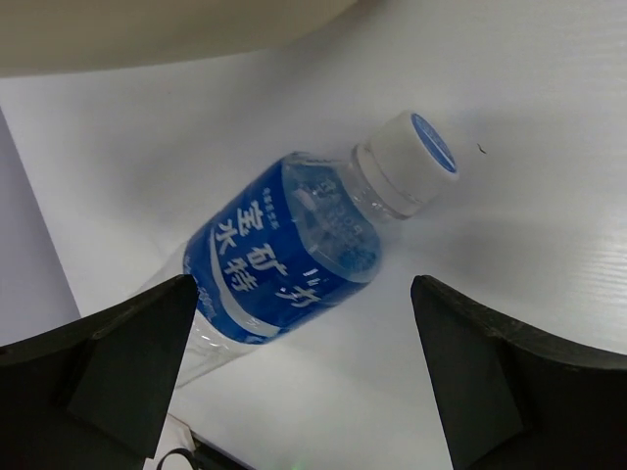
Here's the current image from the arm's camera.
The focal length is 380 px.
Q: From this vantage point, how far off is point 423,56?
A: 13.6 centimeters
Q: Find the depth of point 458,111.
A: 13.7 centimeters
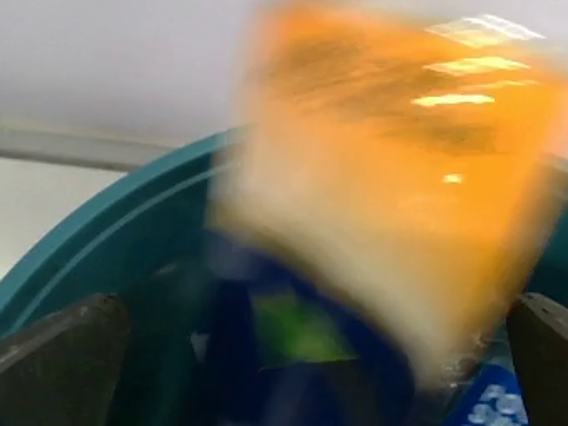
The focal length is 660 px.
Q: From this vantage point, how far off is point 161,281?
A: 21.6 centimeters
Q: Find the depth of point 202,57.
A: 47.2 centimeters
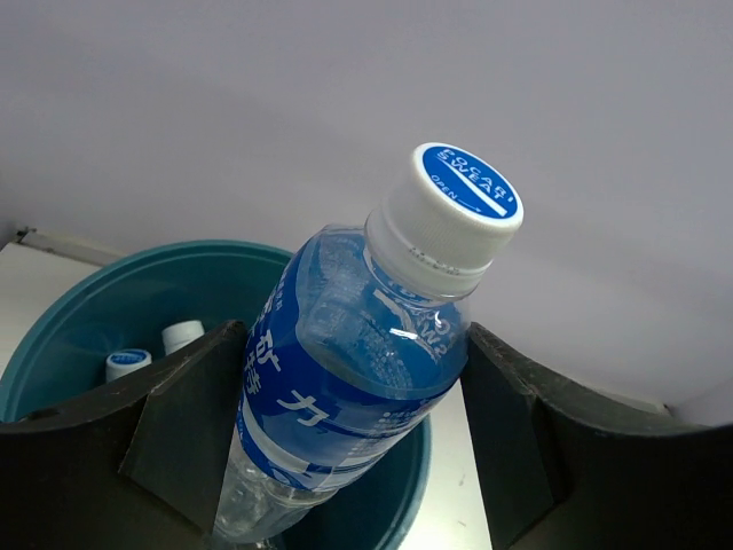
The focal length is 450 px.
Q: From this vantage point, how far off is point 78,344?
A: 27.9 centimeters
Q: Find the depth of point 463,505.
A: 57.8 centimeters
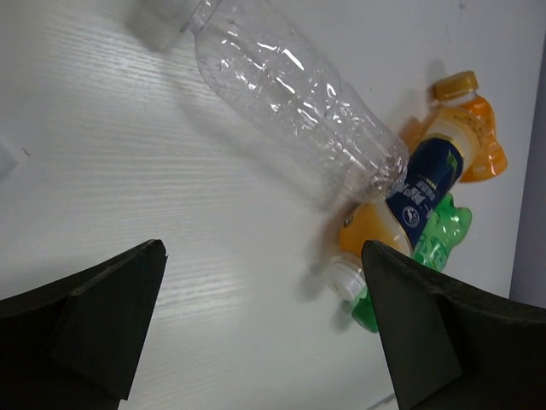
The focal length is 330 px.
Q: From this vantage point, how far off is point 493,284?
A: 55.1 centimeters
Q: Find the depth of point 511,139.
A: 51.6 centimeters
